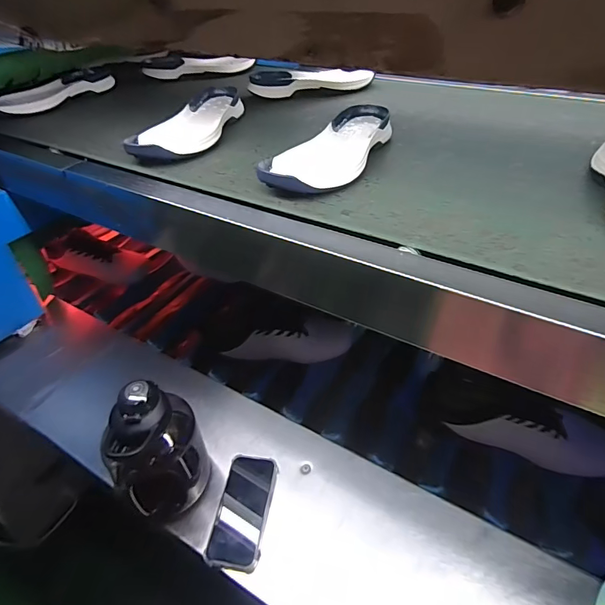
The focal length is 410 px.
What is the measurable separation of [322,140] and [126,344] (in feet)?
2.165

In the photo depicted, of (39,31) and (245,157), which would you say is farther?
(245,157)

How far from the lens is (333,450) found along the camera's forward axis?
743mm

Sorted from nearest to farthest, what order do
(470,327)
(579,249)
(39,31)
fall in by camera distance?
(39,31)
(579,249)
(470,327)

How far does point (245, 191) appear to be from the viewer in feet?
1.928

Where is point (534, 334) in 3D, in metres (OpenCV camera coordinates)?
(0.449, 0.055, 0.780)

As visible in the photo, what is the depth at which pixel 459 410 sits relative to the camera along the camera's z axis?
74.2 centimetres

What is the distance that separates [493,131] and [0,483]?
1.429 metres

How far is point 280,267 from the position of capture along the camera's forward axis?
0.783 metres

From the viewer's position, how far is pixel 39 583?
1.474m

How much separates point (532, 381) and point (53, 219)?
1092mm

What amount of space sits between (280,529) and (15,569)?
126.9cm

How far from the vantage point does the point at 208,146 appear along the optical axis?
698 millimetres

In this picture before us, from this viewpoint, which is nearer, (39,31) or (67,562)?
(39,31)

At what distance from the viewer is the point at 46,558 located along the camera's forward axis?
4.876ft

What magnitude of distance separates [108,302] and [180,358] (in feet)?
1.136

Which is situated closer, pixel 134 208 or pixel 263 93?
pixel 134 208

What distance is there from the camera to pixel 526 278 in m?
0.408

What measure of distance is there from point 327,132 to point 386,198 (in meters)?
0.193

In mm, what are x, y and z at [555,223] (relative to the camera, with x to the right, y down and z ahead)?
(308, -99, 475)

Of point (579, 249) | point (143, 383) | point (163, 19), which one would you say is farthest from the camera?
point (143, 383)

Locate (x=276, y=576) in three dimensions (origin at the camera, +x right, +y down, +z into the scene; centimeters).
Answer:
(-3.3, 38.1, 64.2)

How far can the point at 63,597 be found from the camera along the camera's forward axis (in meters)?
1.468
